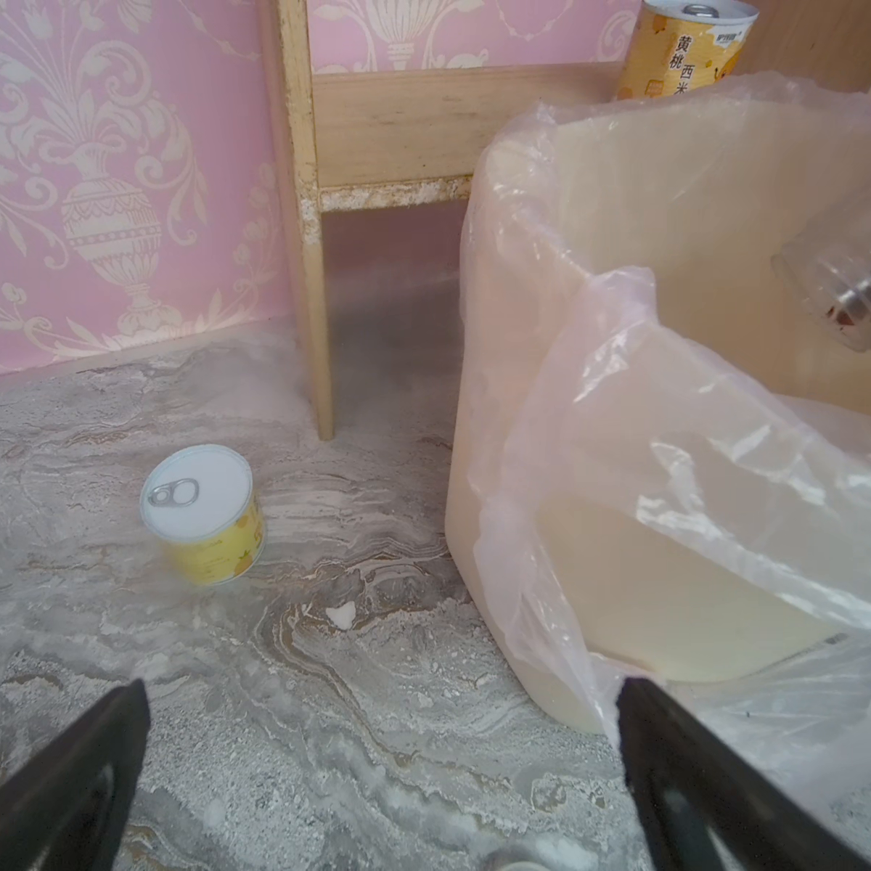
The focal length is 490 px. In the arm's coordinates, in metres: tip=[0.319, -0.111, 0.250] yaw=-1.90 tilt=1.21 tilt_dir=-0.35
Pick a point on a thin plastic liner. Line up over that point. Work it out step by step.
Thin plastic liner: pixel (710, 422)
Spot straight below the gripper: (364, 833)
Offset right in the picture ≈ 0.072 m
Offset up in the picture ≈ 0.048 m
Picture right, in the arm's axes = (cos(yaw), sin(yaw)) = (cos(-1.90), sin(-1.90)) = (-0.323, -0.946)
Picture up, in the arm's axes = (-sin(yaw), cos(yaw)) = (0.946, -0.323)
Move = offset right × picture right + offset up × picture up = 0.072 × (-0.323, -0.946) + 0.048 × (0.946, -0.323) = (0.022, -0.084) m
Goal = tip + move = (0.319, -0.111) + (0.022, -0.084) = (0.341, -0.195) m
Distance to move = √(0.022² + (-0.084)²) = 0.087 m
Lined up before moving (within 0.02 m)? 0.087 ≥ 0.02, so no
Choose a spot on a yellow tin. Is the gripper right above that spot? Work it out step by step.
Yellow tin: pixel (204, 516)
Spot straight below the gripper: (364, 833)
Offset right in the picture ≈ -0.111 m
Offset up in the picture ≈ 0.152 m
Picture right, in the arm's axes = (cos(yaw), sin(yaw)) = (cos(-1.90), sin(-1.90)) = (-0.323, -0.946)
Picture up, in the arm's axes = (-sin(yaw), cos(yaw)) = (0.946, -0.323)
Move = offset right × picture right + offset up × picture up = -0.111 × (-0.323, -0.946) + 0.152 × (0.946, -0.323) = (0.180, 0.056) m
Goal = tip + move = (0.319, -0.111) + (0.180, 0.056) = (0.499, -0.055) m
Distance to move = √(0.180² + 0.056²) = 0.189 m
Lined up (within 0.02 m)? 0.189 ≥ 0.02, so no
